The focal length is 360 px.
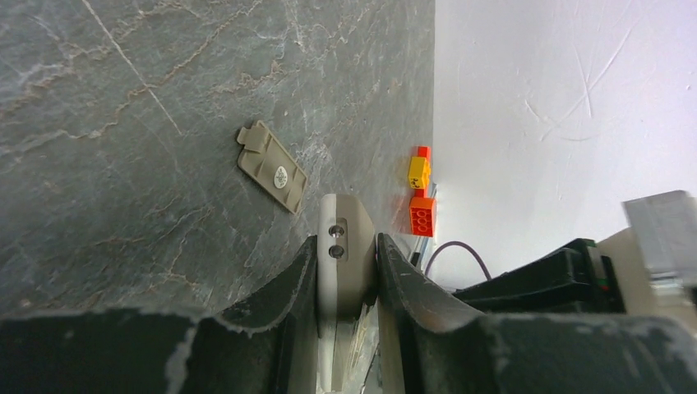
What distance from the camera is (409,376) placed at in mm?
62

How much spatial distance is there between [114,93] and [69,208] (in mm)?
33

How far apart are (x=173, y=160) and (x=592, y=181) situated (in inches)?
27.51

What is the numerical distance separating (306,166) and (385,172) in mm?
171

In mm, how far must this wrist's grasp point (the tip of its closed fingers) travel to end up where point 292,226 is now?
56

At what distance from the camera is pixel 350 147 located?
10.49 inches

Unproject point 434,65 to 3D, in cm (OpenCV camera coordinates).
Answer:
(13.8, -22.9, 60.9)

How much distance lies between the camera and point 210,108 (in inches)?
5.14

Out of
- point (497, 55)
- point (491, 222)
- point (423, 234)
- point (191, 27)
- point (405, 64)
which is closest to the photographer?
point (191, 27)

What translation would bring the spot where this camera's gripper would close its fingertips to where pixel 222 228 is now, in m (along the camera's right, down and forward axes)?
(-0.051, -0.006, -0.006)

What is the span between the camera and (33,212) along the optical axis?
0.08 metres

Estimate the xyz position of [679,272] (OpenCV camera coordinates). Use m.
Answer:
(0.127, 0.029, 0.138)

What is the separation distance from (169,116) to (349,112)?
0.518 ft

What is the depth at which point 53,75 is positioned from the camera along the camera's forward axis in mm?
83

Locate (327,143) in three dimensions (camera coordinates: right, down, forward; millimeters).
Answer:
(-17, -35, 228)

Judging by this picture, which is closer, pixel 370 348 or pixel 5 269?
pixel 5 269

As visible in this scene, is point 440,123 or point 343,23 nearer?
point 343,23

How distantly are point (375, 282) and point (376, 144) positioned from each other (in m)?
0.22

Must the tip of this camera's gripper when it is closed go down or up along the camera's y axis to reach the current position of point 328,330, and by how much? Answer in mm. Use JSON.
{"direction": "down", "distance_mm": 25}

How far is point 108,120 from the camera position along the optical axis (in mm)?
95

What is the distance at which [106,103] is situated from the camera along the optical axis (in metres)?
0.10

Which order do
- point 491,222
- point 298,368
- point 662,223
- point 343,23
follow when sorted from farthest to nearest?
point 491,222 → point 343,23 → point 662,223 → point 298,368

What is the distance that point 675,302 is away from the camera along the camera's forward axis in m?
0.14

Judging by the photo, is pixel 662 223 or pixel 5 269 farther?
pixel 662 223

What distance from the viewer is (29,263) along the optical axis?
8.2cm

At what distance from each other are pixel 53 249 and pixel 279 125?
4.20 inches

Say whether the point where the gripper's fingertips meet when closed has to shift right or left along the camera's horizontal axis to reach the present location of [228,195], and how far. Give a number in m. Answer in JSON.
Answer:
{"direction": "left", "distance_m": 0.049}
